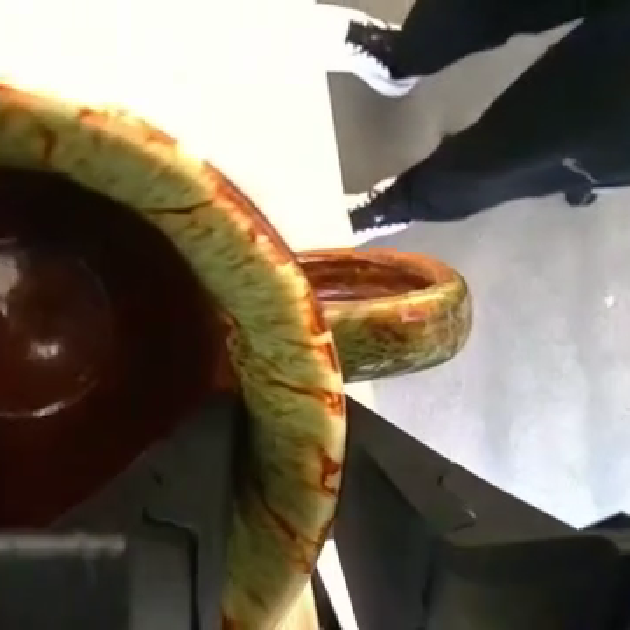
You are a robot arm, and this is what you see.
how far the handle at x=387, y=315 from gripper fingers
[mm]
Approximately 28 mm.
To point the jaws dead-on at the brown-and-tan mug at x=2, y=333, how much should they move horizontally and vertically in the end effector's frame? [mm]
Go 69 mm to the left and 3 mm up.
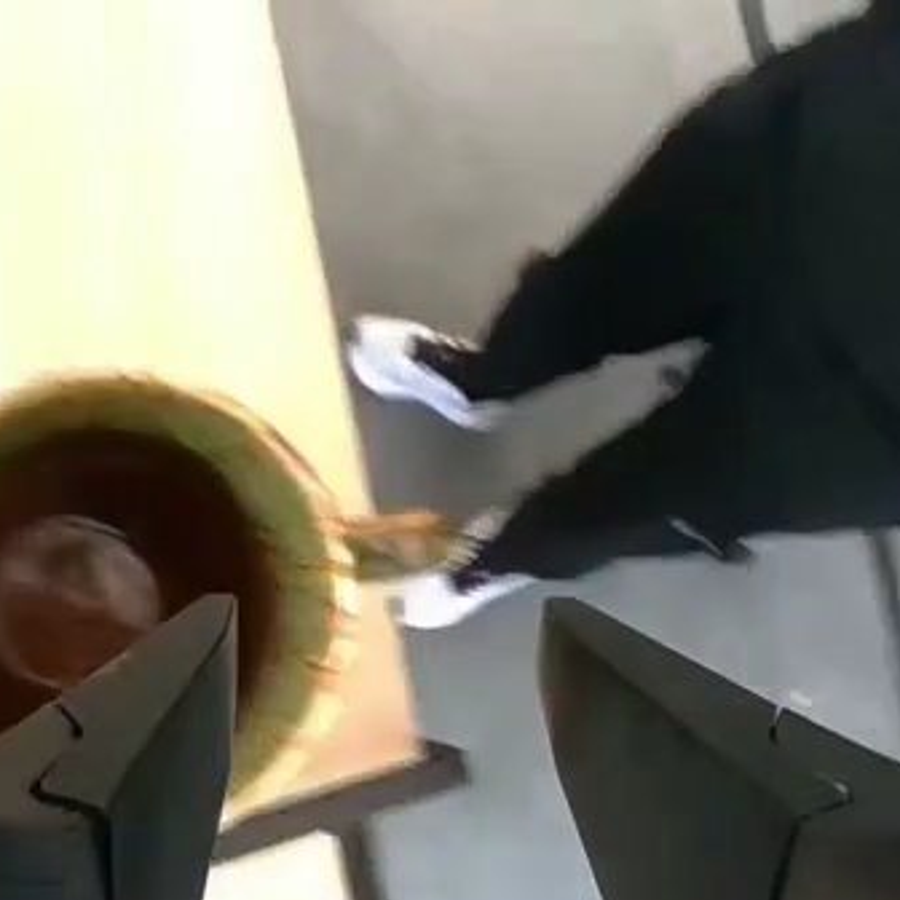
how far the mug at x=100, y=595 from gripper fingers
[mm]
Approximately 183 mm.
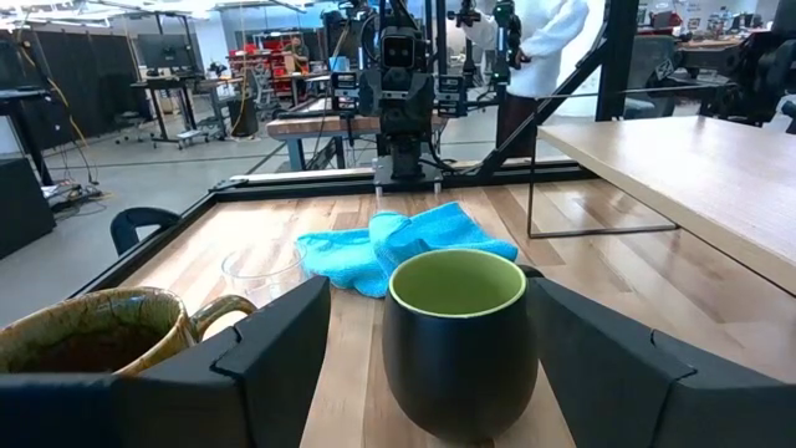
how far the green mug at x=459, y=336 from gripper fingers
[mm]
Approximately 117 mm.
